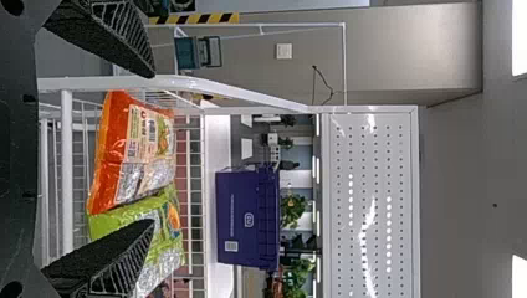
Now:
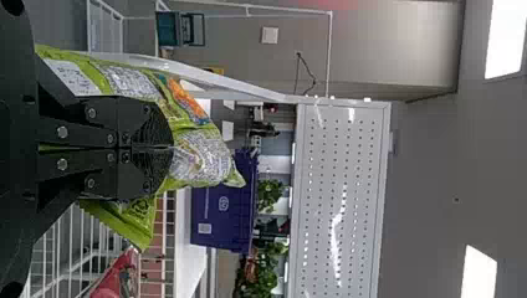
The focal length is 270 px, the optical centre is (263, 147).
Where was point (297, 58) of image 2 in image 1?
[313, 71]
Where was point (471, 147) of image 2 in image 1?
[506, 148]
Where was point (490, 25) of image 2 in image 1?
[513, 20]
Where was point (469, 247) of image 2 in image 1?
[516, 258]
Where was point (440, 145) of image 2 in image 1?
[470, 149]
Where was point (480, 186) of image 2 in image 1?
[521, 190]
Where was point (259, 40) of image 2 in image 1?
[273, 56]
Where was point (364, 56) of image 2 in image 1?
[381, 63]
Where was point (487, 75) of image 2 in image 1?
[515, 71]
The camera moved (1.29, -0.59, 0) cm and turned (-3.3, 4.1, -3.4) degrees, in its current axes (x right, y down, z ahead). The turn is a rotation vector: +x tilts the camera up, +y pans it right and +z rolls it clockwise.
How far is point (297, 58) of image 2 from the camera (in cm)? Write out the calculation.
In image 1: (313, 71)
Lens distortion: small
Corrected for the turn = (313, 71) rotated by (3.3, -4.1, 3.4) degrees = (299, 57)
Parallax in x = 299 − 297 = 2 px, too small to triangulate
Estimated depth ≈ 217.5 cm
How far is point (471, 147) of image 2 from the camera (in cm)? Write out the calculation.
In image 1: (506, 148)
Lens distortion: small
Corrected for the turn = (506, 148) rotated by (3.3, -4.1, 3.4) degrees = (473, 146)
Parallax in x = 473 − 471 = 2 px, too small to triangulate
Estimated depth ≈ 193.8 cm
